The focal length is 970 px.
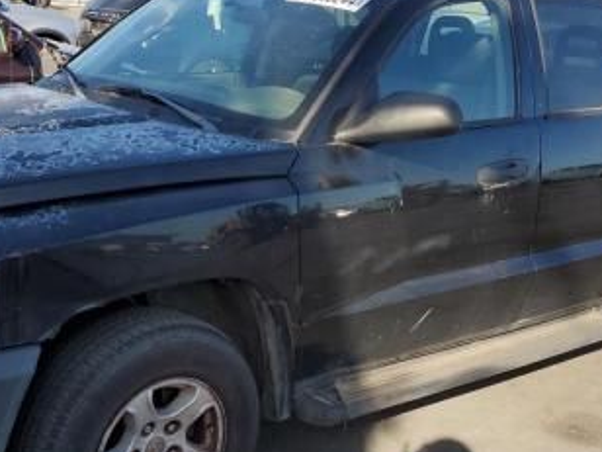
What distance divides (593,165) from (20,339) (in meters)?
2.58

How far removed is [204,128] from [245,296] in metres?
0.58

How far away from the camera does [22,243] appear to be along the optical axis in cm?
248

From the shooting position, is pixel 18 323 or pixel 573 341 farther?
pixel 573 341

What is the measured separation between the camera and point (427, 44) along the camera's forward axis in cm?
367

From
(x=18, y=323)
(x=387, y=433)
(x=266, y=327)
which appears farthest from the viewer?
(x=387, y=433)

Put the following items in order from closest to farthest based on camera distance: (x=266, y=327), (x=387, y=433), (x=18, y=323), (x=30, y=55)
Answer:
(x=18, y=323) → (x=266, y=327) → (x=387, y=433) → (x=30, y=55)

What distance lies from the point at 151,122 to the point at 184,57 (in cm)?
65

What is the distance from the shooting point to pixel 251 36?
3.71 metres

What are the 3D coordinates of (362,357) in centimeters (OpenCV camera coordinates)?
(22, 48, 349)

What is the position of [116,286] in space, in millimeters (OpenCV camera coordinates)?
(-515, 169, 2665)

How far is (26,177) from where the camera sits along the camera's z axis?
104 inches

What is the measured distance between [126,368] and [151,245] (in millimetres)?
355

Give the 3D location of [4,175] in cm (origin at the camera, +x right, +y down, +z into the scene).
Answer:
(-81, -14, 263)

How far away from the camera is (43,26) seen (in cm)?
1339

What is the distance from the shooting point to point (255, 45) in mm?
3657

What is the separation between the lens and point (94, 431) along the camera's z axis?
2652mm

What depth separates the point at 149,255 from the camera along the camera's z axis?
272cm

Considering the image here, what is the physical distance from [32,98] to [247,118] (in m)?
0.86

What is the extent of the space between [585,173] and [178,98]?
172 cm

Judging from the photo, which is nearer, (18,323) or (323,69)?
(18,323)

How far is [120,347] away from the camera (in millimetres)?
2687

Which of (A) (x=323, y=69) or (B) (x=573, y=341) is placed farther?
(B) (x=573, y=341)
